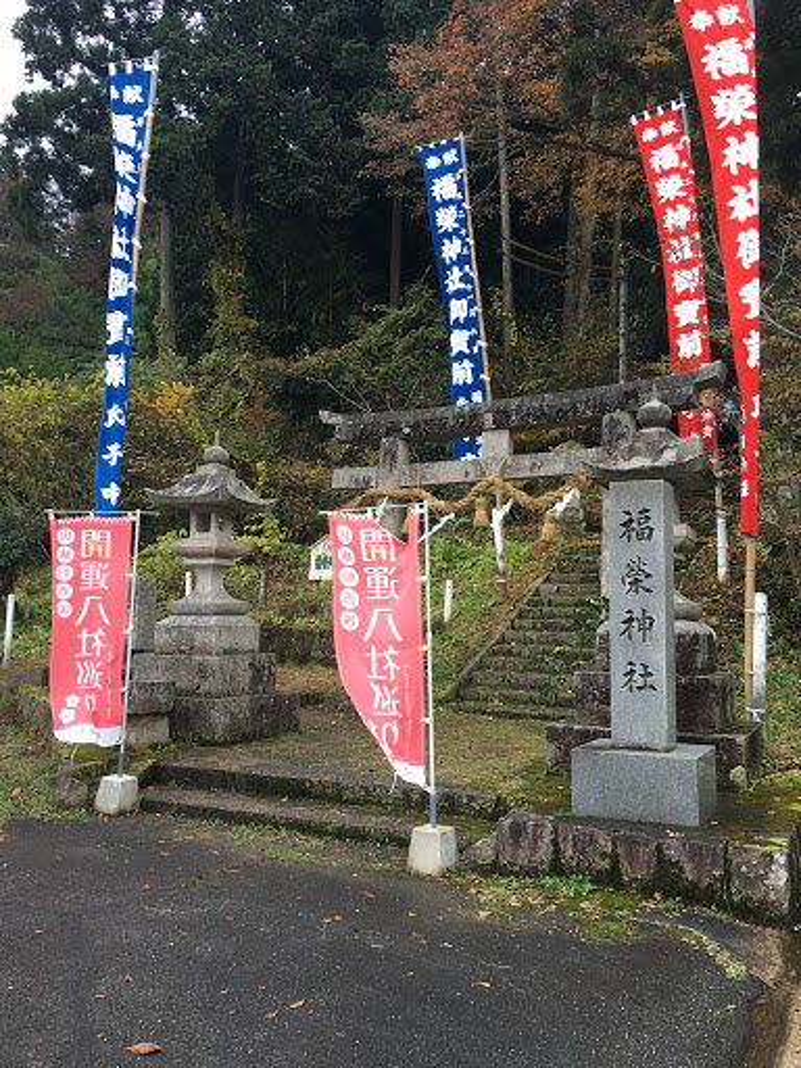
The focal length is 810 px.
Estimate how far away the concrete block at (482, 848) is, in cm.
520.3
